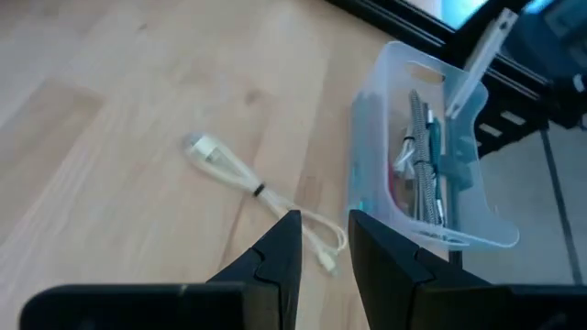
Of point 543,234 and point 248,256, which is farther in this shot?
point 543,234

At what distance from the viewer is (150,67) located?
11.37 inches

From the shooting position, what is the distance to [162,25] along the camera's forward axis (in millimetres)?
315

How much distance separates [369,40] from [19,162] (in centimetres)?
42.4

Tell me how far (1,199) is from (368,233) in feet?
0.839

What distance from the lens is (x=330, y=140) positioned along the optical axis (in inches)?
13.04

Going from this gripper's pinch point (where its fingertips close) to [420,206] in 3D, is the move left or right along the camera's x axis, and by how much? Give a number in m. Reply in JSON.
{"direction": "right", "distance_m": 0.114}

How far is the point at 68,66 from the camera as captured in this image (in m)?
0.260

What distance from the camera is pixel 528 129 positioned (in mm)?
535

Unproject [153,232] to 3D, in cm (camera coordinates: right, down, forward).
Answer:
(-11.1, 5.0, 23.0)

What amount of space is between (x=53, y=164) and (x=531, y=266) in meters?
1.938

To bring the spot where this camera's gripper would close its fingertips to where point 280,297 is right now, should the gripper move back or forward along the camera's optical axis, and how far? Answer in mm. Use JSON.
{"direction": "back", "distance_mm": 50}

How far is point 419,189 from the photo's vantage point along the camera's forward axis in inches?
12.05

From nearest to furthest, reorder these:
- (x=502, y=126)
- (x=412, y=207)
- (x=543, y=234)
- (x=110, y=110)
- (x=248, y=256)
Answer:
(x=248, y=256) < (x=110, y=110) < (x=412, y=207) < (x=502, y=126) < (x=543, y=234)

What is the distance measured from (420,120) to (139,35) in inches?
12.38

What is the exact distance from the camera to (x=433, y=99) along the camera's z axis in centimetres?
43.1

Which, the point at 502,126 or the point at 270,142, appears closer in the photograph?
the point at 270,142

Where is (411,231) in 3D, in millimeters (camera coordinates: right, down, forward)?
(99, 54, 253)

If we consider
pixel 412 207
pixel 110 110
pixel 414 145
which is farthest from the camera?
pixel 414 145

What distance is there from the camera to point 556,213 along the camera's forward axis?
5.741 feet

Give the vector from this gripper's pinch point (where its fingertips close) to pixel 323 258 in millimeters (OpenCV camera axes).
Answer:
(15, 63, 159)

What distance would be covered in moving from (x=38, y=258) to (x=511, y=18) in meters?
0.565

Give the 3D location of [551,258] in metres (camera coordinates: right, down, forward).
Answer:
(1.364, 0.484, 1.566)

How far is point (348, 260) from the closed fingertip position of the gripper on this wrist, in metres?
0.187

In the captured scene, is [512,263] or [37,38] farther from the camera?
[512,263]

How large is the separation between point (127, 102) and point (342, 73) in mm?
251

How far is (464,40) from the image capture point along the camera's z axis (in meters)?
0.439
